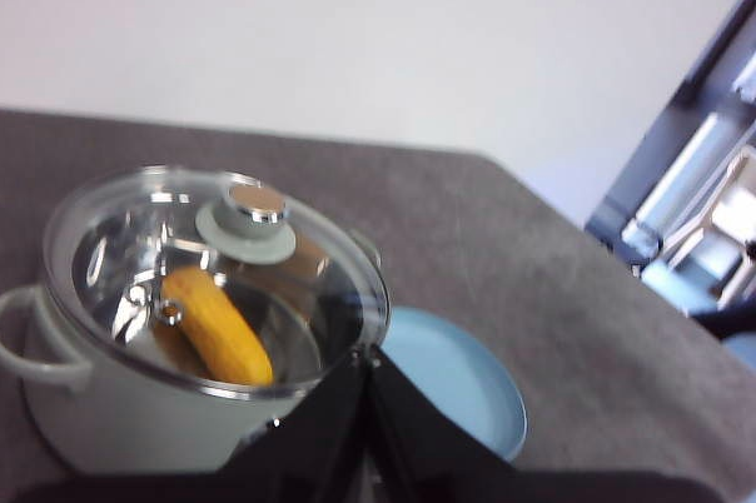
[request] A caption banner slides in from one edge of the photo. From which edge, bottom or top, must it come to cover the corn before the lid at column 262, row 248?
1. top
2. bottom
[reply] 2
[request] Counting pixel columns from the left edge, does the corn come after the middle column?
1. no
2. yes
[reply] 1
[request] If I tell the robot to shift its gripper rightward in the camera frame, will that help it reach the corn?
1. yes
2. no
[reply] 2
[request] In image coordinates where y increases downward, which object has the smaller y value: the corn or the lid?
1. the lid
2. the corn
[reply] 1
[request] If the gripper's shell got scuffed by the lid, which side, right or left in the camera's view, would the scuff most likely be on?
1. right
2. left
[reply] 2
